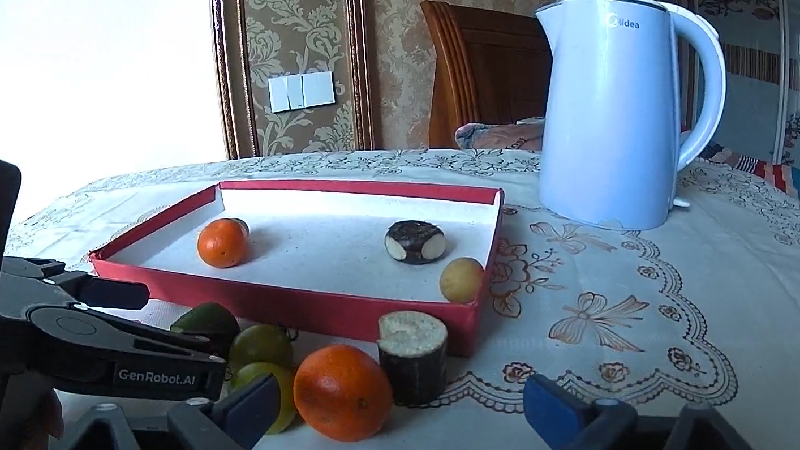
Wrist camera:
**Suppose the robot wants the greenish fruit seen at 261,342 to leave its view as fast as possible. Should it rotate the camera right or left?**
Right.

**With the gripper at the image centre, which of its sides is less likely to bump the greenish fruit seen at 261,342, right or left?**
Right.

